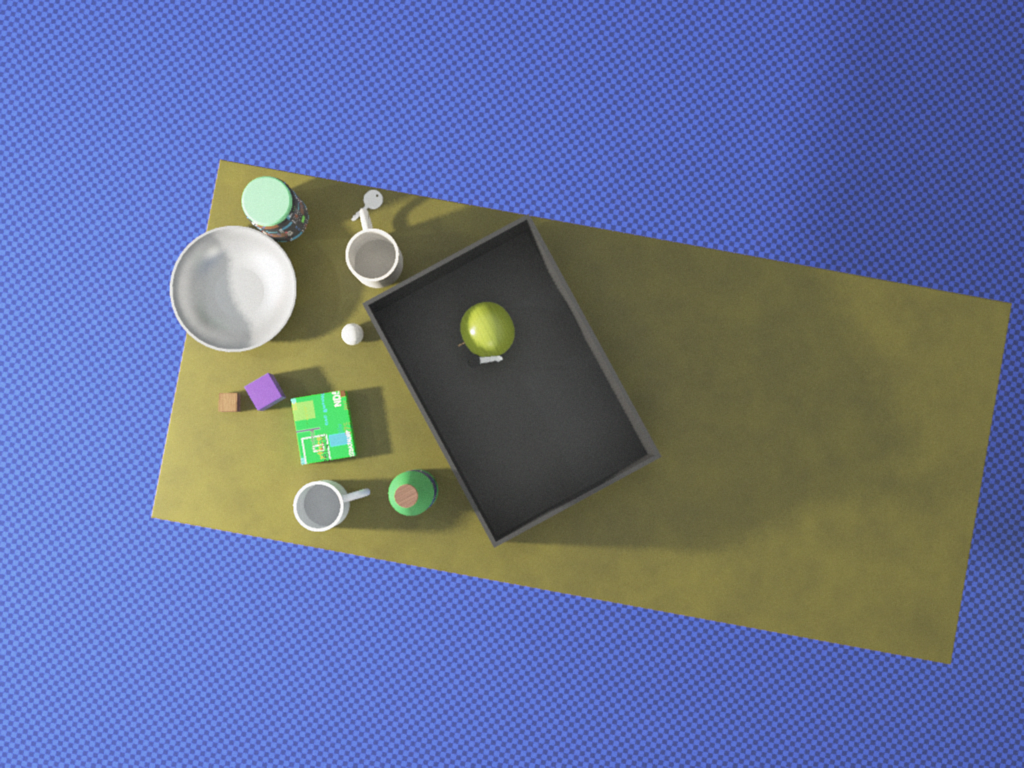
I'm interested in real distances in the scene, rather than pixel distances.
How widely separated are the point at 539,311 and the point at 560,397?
0.422ft

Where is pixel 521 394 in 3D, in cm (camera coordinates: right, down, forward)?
(1.4, 1.5, 207.2)

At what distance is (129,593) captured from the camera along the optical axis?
2.86 m

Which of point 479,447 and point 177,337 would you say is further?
point 177,337

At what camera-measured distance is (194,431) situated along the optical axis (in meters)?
2.07

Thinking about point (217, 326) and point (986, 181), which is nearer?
point (217, 326)

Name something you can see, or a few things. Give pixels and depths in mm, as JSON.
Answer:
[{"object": "cube", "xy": [265, 392], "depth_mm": 2036}, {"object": "mug", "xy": [323, 504], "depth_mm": 2065}]

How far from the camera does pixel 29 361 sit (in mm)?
2877

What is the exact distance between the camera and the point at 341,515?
78.40 inches

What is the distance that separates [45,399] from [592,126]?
4.042 ft

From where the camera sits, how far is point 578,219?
2887 millimetres

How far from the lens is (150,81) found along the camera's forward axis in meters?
2.90

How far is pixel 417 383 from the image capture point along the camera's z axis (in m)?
2.07

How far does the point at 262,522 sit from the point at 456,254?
1.591 feet

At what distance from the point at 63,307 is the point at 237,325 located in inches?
37.59

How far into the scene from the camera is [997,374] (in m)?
2.08

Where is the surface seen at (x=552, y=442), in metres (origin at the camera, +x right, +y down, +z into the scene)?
(0.059, 0.085, 2.069)
